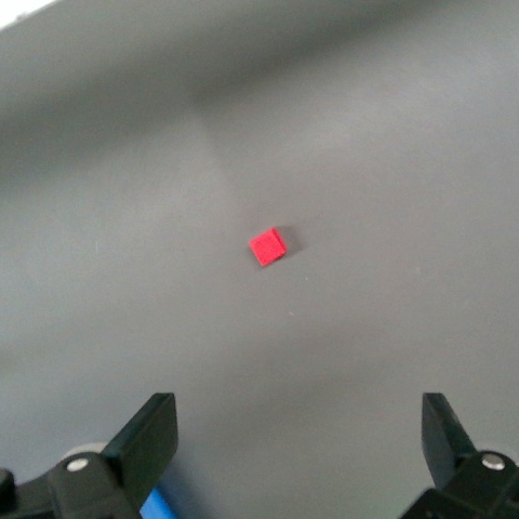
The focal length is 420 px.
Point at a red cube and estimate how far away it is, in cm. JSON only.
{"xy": [268, 248], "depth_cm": 57.8}
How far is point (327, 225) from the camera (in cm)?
58.0
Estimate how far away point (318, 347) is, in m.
0.605
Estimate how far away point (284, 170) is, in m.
0.571
